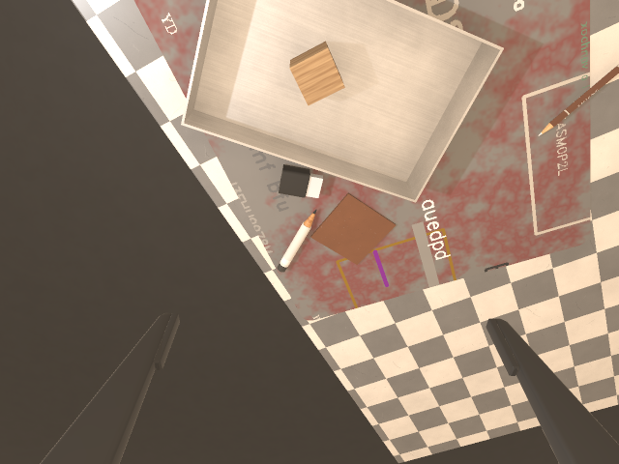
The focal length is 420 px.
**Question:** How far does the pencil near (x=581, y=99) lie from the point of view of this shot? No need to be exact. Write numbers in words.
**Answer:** Forty centimetres

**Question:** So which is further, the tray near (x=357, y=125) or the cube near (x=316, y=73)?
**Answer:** The tray

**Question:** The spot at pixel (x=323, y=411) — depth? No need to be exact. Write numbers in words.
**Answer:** One hundred eighty-three centimetres

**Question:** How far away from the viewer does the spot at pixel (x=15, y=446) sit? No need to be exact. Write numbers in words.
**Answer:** One hundred ninety-three centimetres

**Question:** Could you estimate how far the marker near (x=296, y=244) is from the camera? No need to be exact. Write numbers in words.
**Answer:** Forty-eight centimetres

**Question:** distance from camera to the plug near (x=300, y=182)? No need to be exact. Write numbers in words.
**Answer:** Forty-three centimetres

